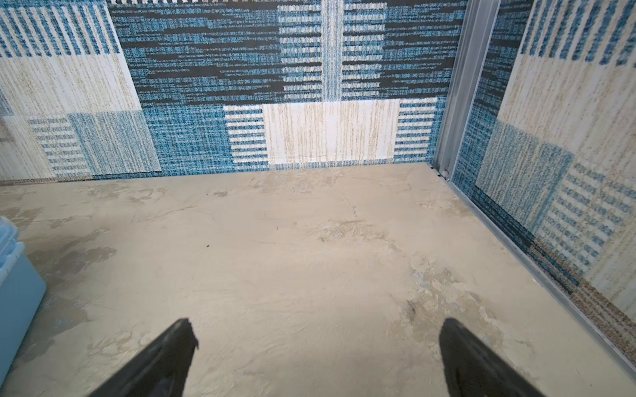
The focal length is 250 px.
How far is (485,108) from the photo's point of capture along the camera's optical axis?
0.411 metres

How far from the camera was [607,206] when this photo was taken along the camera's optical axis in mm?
254

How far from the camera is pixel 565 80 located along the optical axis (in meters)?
0.286

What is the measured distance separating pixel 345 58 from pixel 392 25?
8.6 cm

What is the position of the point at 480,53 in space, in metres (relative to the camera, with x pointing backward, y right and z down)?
(-0.404, 0.261, -0.219)

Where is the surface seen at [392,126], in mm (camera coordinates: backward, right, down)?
(-488, 144, -131)

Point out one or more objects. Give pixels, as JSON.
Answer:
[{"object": "latch", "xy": [0, 272]}]

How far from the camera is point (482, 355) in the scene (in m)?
0.076

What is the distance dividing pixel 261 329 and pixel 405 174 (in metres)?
0.338

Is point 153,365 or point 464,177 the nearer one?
point 153,365

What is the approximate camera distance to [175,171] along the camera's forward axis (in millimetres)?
498

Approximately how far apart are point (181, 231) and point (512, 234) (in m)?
0.470

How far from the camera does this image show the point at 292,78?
0.435 meters

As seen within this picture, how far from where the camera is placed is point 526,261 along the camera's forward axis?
286 mm

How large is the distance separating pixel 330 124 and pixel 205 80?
0.230m

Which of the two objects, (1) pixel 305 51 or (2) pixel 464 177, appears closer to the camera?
(1) pixel 305 51

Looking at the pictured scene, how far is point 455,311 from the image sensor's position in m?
0.239
